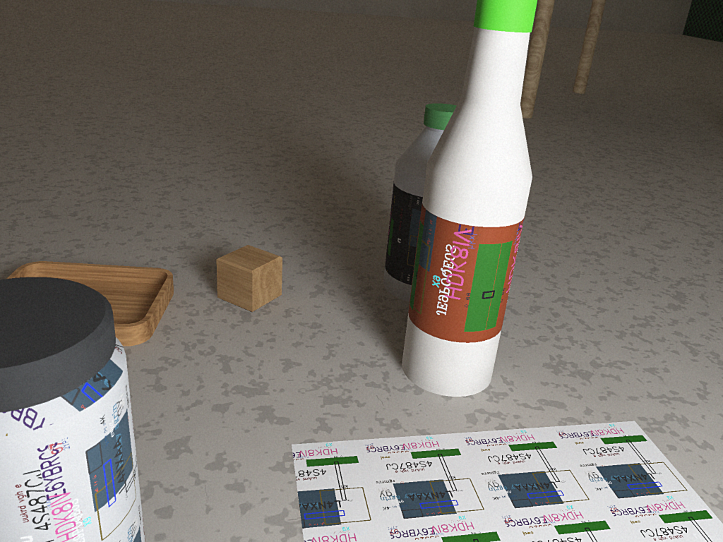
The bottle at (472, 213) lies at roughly 34 centimeters from the camera.
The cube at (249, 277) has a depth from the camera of 46 centimeters.
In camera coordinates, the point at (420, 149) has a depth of 47 centimeters.
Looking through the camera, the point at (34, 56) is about 136 centimeters away.
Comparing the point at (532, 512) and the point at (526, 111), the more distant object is the point at (526, 111).
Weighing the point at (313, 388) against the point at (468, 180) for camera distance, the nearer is the point at (468, 180).
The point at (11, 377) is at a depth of 18 centimeters.
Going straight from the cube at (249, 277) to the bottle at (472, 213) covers 18 centimeters.
